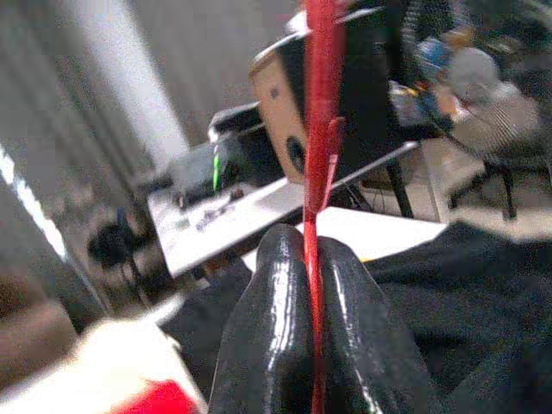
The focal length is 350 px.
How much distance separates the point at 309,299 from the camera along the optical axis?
0.067 meters

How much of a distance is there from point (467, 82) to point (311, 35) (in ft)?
2.414

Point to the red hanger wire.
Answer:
[318,155]

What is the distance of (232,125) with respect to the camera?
1.174 meters

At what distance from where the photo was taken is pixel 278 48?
31.58 inches

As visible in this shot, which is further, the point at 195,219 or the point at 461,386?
the point at 195,219

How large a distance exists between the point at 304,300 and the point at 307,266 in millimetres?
12

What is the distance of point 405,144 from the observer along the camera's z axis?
95.9 cm

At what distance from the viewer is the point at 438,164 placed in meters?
0.989

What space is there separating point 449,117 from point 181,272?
769 millimetres

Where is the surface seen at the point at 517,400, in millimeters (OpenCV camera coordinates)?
(121, 97, 176)

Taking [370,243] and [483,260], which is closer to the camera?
[483,260]

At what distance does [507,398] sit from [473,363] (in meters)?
0.028

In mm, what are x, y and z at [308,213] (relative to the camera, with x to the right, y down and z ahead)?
(8, 1, 87)

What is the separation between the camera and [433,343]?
0.231 m

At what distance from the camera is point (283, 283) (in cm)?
6.7

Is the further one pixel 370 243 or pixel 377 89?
pixel 377 89

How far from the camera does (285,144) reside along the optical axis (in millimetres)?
975
